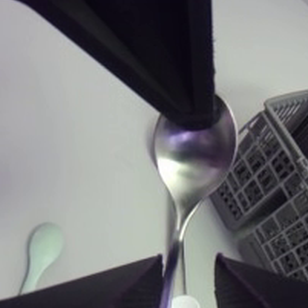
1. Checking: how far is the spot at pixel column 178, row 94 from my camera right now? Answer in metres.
0.101 m
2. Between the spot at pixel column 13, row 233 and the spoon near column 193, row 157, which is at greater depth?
The spot at pixel column 13, row 233
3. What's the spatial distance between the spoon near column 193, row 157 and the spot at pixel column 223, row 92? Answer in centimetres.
30.9 cm
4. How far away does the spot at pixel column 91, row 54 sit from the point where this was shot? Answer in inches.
3.4 in
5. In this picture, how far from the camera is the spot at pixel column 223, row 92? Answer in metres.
0.405 m
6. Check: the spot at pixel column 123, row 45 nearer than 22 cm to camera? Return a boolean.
True
